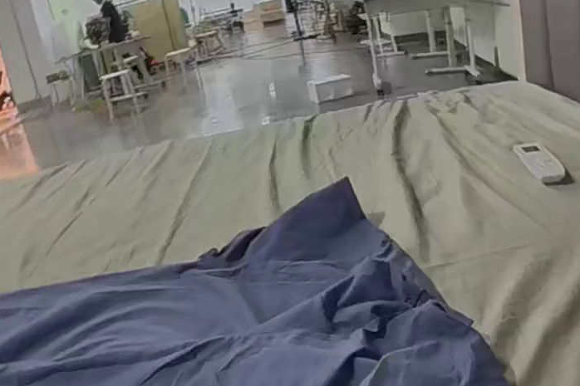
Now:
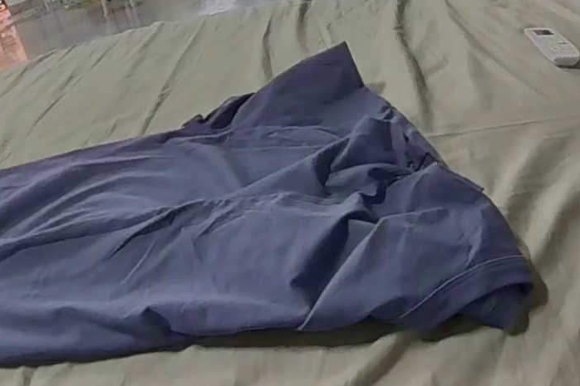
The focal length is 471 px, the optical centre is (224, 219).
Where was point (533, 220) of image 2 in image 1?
[519, 344]
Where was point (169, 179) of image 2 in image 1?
[188, 311]
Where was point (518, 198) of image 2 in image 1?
[506, 325]
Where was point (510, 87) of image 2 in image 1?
[500, 211]
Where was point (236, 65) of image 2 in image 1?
[245, 191]
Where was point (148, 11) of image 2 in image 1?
[153, 116]
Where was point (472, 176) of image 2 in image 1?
[463, 307]
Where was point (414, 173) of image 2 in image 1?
[412, 308]
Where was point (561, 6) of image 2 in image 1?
[547, 116]
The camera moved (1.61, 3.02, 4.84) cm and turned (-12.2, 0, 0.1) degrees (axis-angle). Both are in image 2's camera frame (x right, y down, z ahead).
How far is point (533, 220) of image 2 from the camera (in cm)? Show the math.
In image 1: (519, 344)
Lens distortion: too large to triangulate
Depth by eye ≈ 31.3 cm
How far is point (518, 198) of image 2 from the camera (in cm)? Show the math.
In image 1: (506, 325)
Lens distortion: too large to triangulate
Depth by eye ≈ 33.4 cm
